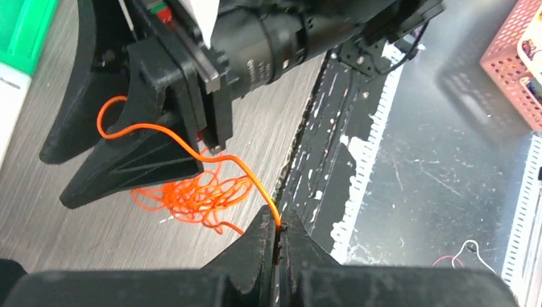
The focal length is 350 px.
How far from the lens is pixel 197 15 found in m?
0.140

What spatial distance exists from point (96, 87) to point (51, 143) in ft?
0.153

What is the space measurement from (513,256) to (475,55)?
0.388 meters

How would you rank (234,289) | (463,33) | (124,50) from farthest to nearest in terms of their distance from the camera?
(463,33), (124,50), (234,289)

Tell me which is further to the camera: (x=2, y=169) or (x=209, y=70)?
(x=2, y=169)

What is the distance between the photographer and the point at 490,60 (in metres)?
0.626

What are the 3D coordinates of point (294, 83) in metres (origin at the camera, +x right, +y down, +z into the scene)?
(0.035, -0.103, 0.518)

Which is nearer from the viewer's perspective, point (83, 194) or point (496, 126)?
point (83, 194)

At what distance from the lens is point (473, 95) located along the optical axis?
0.635 metres

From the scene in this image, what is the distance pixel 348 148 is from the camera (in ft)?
1.757

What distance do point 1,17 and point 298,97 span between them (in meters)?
0.368

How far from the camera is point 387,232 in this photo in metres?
0.545

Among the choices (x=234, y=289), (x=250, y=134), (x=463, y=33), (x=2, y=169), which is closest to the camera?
(x=234, y=289)

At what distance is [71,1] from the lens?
0.427m

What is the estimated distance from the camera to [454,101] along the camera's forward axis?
0.618 meters

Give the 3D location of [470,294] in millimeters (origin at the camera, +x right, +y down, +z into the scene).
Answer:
(19, 13, 32)

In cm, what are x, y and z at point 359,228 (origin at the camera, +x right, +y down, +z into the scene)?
(13.7, 11.6, 52.9)

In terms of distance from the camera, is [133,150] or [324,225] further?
[324,225]

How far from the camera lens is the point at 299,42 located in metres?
0.196

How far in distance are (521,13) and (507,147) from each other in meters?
0.247

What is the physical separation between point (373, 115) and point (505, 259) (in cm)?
38.5

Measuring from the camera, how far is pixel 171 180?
21.8 centimetres

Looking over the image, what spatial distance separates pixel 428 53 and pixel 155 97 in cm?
58.7
